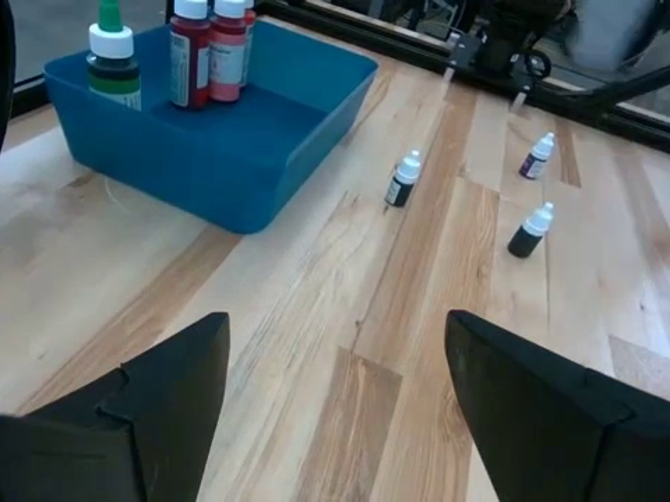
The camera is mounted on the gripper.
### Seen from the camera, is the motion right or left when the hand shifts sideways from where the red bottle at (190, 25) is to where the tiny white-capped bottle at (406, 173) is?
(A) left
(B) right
(B)

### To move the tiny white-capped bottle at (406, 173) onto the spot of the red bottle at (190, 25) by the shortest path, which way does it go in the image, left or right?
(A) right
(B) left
(B)

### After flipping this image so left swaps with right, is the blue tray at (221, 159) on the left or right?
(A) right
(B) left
(A)

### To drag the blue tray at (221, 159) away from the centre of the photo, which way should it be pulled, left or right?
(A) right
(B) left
(B)

